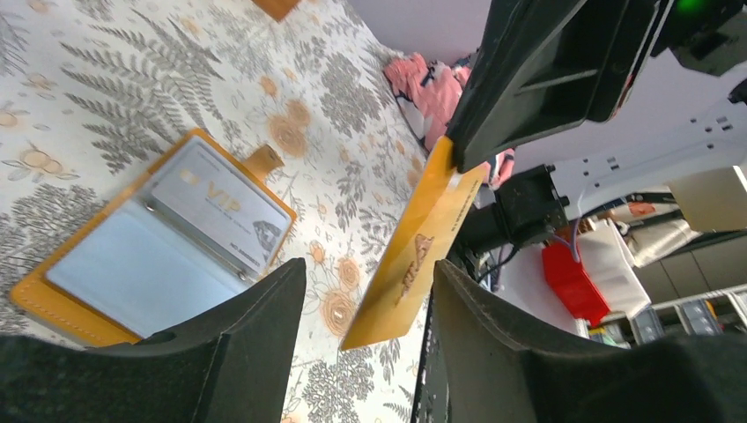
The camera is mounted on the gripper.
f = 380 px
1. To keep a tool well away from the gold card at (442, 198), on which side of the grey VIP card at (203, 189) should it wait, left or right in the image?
left
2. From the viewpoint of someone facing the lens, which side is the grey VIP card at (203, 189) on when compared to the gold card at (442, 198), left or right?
right
